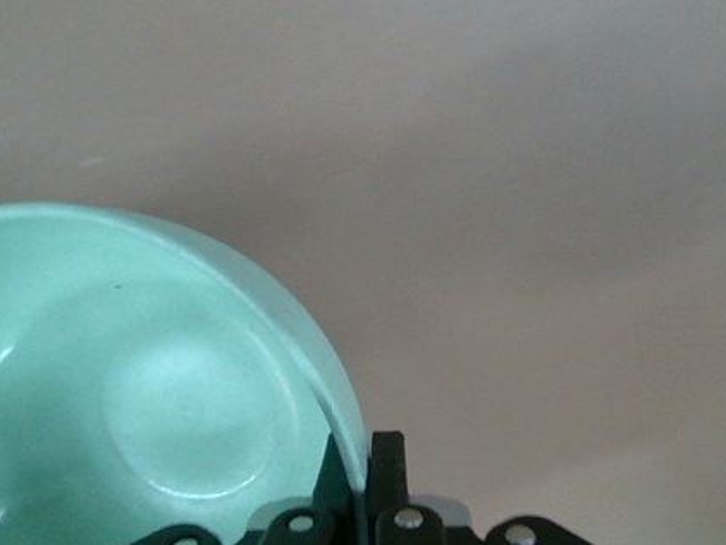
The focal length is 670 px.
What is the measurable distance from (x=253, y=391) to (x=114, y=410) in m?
0.043

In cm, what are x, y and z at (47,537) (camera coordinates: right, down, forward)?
(-8.9, 7.4, 20.0)

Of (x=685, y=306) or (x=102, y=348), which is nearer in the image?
(x=102, y=348)

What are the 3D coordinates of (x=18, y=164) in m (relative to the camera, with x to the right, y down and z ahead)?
(-0.186, -0.059, 0.369)

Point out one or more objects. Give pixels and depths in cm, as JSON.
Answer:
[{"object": "green bowl", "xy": [83, 396], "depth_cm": 20.5}]

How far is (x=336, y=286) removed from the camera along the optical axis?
385 millimetres

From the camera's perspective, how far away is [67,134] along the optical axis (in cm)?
36.2

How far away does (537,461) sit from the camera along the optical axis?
419mm

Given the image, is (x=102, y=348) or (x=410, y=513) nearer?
(x=410, y=513)

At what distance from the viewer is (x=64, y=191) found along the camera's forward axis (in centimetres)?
37.3

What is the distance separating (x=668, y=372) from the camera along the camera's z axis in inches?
15.55

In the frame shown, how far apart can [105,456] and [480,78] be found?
0.248 m

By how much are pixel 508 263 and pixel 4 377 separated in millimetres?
260

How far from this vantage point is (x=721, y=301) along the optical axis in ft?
1.239

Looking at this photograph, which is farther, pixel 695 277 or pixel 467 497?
pixel 467 497

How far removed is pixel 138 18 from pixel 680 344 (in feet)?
1.162

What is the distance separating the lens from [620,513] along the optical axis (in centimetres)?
43.0

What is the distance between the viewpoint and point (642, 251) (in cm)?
37.0
